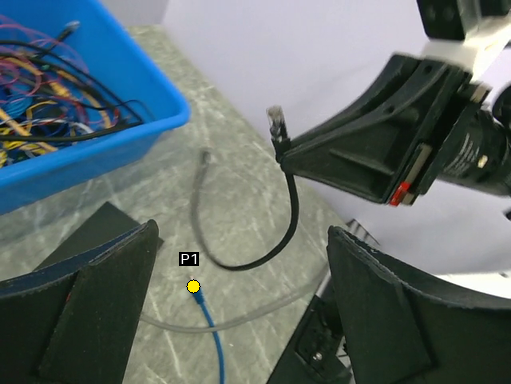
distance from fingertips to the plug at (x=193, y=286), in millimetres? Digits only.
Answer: 341
